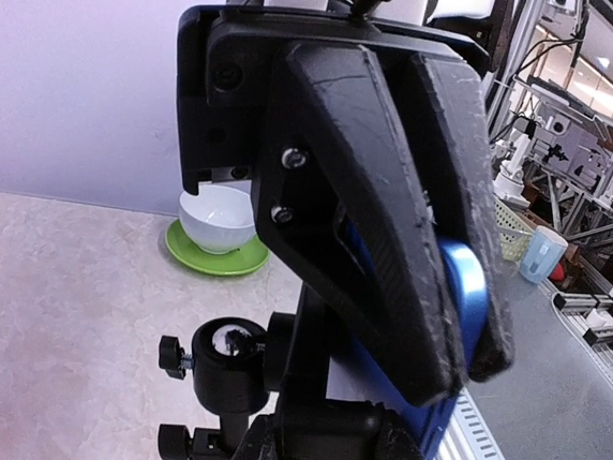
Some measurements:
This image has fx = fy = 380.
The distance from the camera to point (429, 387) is 0.062 m.
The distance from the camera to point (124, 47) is 0.495 m.
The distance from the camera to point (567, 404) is 0.412 m.
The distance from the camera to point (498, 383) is 0.430 m.
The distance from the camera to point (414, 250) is 0.065 m.
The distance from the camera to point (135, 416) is 0.278 m.
